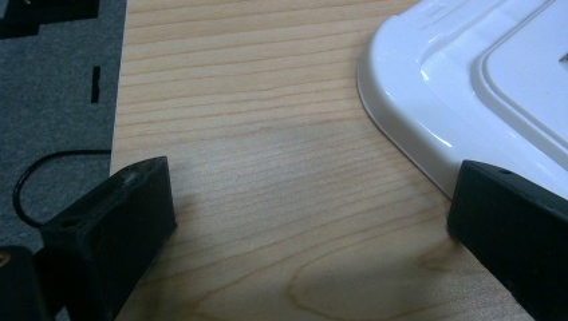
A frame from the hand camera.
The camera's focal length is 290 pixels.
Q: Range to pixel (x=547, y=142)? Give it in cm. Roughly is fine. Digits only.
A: 10
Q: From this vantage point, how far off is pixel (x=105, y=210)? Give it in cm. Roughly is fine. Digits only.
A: 6
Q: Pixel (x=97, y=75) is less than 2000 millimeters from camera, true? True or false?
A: true
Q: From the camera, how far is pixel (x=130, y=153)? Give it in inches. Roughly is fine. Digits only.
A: 4
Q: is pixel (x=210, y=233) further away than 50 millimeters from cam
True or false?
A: true
